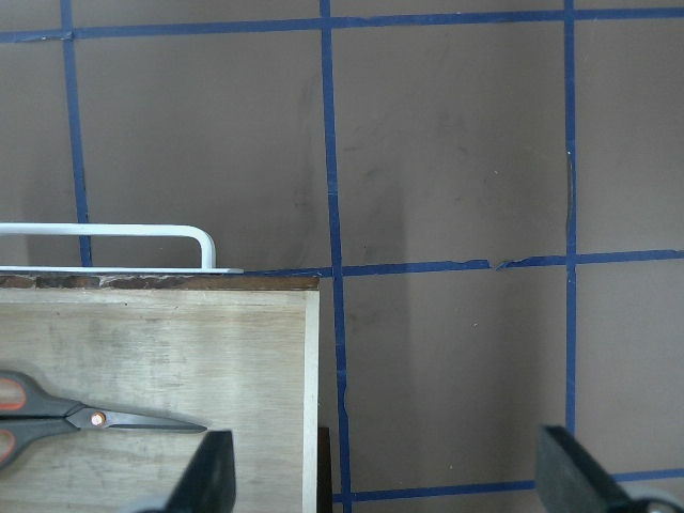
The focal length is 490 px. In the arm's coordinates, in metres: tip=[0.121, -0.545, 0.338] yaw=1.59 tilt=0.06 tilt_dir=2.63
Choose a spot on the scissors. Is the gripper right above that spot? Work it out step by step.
Scissors: at (32, 416)
Going straight down, the gripper lands at: (347, 300)
Offset right in the picture ≈ -0.236 m
Offset up in the picture ≈ -0.064 m
Picture right, in the arm's axes = (cos(yaw), sin(yaw)) = (cos(1.59), sin(1.59)) = (-0.019, 1.000)
Picture up, in the arm's axes = (-sin(yaw), cos(yaw)) = (-1.000, -0.019)
Move = offset right · picture right + offset up · picture up = -0.236 · (-0.019, 1.000) + (-0.064) · (-1.000, -0.019) = (0.068, -0.235) m
Goal = tip + move = (0.121, -0.545) + (0.068, -0.235) = (0.189, -0.780) m
Distance to move = √(0.068² + (-0.235)²) = 0.245 m
Lined up (within 0.02 m)? 0.245 ≥ 0.02, so no
